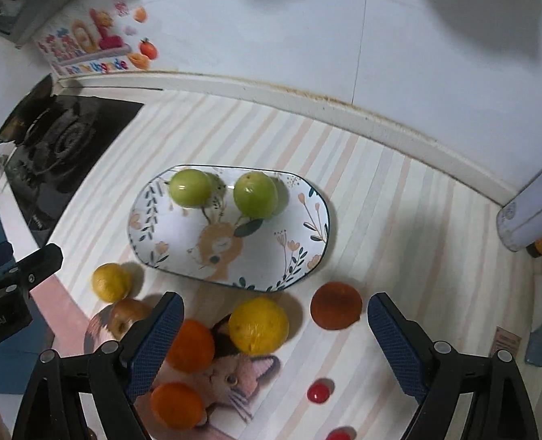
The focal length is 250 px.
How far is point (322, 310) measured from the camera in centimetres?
23.7

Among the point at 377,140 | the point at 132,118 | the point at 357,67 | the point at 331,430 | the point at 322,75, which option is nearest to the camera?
the point at 331,430

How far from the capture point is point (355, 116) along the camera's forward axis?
0.350 m

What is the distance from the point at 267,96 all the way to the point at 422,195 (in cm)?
30.4

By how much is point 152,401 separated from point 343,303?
242 mm

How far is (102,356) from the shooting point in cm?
6.0

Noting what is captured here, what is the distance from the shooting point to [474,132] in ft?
0.822

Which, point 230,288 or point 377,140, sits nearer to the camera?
point 230,288

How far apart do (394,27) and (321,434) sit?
486 mm

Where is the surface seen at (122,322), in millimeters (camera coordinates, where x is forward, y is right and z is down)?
(235, -172, 117)

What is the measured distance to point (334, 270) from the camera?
0.294 m

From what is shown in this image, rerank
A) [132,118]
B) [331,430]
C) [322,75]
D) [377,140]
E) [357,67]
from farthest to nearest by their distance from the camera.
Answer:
1. [132,118]
2. [377,140]
3. [322,75]
4. [357,67]
5. [331,430]

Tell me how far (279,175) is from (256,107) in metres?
0.182

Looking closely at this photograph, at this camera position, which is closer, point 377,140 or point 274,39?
point 274,39

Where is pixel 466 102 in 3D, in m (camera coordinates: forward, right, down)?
(0.225, 0.254, -0.156)

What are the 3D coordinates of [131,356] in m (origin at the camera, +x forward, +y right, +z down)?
(0.064, -0.046, 0.045)

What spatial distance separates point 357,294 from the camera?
9.37 inches

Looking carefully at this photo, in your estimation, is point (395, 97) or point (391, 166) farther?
point (391, 166)

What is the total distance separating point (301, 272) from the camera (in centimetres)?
27.1

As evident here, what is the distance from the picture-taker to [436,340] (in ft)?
0.782

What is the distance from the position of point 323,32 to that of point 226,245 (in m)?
0.311

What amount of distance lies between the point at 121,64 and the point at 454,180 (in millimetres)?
797

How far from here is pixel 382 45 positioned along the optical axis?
0.232 metres
